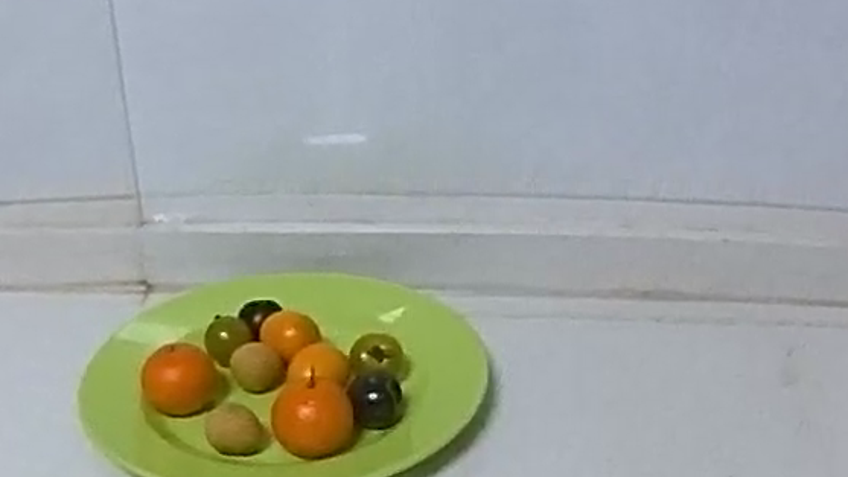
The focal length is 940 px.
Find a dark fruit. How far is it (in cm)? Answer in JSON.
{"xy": [376, 396], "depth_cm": 46.3}
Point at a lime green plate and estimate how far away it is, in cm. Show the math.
Pixel: (148, 445)
Edge pixels: (77, 399), (488, 378)
Size in pixels = sqrt((488 - 77)**2 + (399 - 378)**2) = 412 px
True size ~ 21.7 cm
Depth = focal length * true size / size in pixels = 940 * 21.7 / 412 = 49.5 cm
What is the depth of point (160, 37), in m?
0.562
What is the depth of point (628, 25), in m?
0.507
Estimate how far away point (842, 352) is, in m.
0.505
